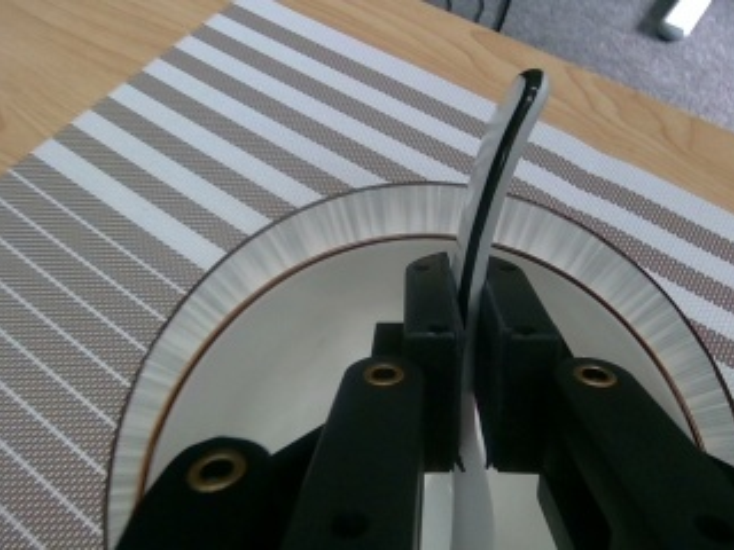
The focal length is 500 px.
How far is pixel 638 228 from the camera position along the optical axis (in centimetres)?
20.5

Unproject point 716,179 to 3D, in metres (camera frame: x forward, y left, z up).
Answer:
(0.215, -0.161, 0.044)

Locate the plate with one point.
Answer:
(269, 276)

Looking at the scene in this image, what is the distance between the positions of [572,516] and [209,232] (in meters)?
0.18

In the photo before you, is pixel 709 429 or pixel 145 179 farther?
pixel 145 179

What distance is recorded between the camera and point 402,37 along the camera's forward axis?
27.0 cm

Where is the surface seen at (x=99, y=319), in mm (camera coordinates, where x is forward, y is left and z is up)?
(201, 102, -17)

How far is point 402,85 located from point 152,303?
0.16 m

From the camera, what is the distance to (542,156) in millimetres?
226

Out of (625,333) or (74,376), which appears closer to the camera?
(625,333)

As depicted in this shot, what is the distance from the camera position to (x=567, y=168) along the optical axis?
0.22 m

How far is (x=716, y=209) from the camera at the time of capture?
0.21m

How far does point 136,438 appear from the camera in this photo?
0.465 ft

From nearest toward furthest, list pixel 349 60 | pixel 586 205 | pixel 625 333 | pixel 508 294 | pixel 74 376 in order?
pixel 508 294, pixel 625 333, pixel 74 376, pixel 586 205, pixel 349 60

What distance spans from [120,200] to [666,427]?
229 millimetres

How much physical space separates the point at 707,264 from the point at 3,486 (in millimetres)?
273

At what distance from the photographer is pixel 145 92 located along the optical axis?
0.26 m

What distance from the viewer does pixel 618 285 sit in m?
0.16

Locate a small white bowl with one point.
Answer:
(285,354)
